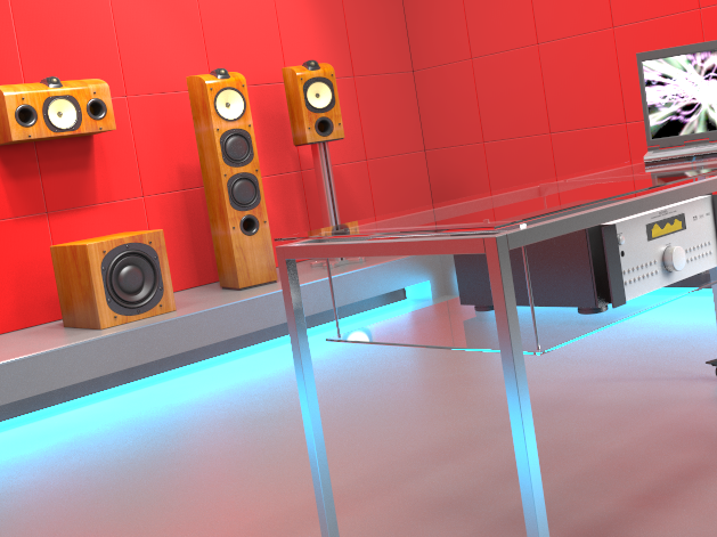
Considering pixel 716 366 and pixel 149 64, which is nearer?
pixel 716 366

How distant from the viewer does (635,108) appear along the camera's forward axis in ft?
16.8

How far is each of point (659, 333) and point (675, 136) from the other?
1219 mm

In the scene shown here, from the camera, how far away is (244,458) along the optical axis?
9.71 ft

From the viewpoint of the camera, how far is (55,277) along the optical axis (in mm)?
4466

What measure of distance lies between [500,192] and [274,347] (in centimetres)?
254

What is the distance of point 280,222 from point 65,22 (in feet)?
5.09

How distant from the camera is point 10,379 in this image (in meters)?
3.81

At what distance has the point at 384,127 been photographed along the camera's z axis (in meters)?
6.11

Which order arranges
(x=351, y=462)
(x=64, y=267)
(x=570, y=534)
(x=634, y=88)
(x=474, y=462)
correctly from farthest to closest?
(x=634, y=88) > (x=64, y=267) > (x=351, y=462) > (x=474, y=462) > (x=570, y=534)

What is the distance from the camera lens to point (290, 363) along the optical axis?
4207 millimetres

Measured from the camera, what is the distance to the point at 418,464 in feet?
8.70

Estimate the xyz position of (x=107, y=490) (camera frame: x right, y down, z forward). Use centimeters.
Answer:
(-69, 61, 287)

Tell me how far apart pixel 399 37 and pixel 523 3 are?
3.09 ft

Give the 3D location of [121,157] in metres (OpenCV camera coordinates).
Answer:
(-1.15, -0.54, 4.96)

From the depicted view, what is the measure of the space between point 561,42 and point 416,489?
11.6 feet

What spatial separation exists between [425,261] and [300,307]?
3.33 metres

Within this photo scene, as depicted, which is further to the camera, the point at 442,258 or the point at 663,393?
the point at 442,258

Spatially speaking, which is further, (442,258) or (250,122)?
(442,258)

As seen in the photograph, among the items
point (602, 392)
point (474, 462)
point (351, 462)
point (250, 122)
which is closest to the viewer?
point (474, 462)

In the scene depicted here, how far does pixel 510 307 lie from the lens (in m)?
1.51

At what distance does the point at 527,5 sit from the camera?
5.51 m

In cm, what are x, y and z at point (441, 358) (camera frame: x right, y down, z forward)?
(32, 34, 384)
